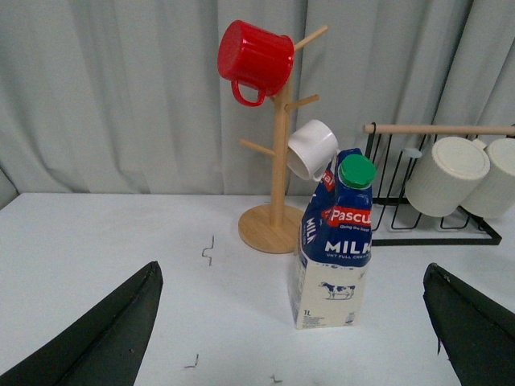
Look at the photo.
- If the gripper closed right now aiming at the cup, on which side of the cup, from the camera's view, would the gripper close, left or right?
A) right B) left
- B) left
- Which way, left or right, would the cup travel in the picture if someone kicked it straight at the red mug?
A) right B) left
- B) left
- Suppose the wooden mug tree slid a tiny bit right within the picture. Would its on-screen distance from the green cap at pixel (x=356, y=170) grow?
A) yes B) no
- B) no
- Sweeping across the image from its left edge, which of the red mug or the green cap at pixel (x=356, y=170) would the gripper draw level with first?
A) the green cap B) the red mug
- B) the red mug
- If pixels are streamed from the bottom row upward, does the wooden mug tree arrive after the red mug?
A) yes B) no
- B) no
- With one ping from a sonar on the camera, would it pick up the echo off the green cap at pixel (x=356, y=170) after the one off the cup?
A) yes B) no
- B) no
